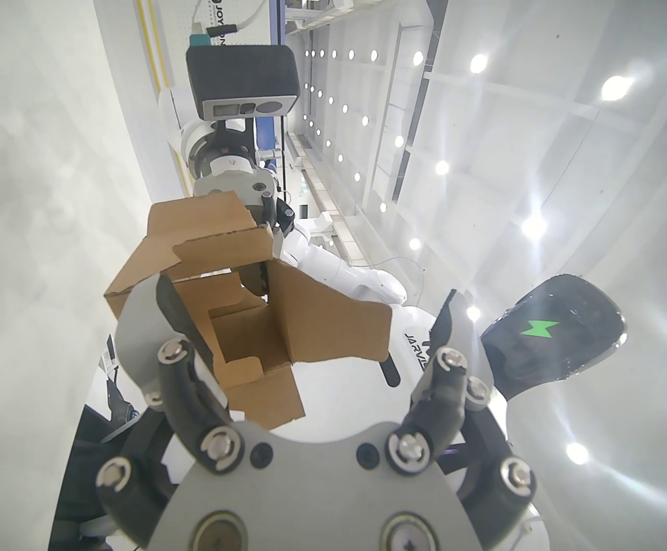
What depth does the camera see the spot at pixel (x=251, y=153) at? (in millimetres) Looks like 250 mm.
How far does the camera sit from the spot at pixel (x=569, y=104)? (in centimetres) I'd say 253.4 cm.
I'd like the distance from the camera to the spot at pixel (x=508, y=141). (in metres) Somewhere near 3.229 m.
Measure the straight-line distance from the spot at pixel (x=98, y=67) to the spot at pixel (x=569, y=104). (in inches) It comes to 165.7 in.
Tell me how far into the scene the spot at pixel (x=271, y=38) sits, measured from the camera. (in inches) Looks like 84.8 in.
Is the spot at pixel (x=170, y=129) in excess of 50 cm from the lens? no
